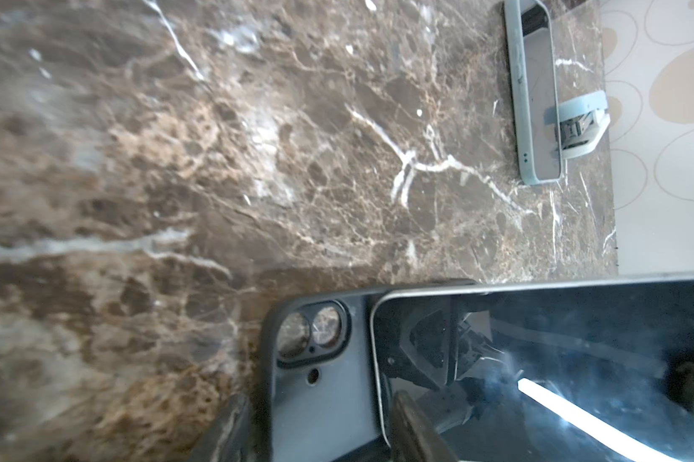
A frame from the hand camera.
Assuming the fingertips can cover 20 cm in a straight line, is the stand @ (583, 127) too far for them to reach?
Yes

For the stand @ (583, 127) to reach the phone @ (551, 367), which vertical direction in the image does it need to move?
Down

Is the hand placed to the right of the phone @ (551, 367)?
No

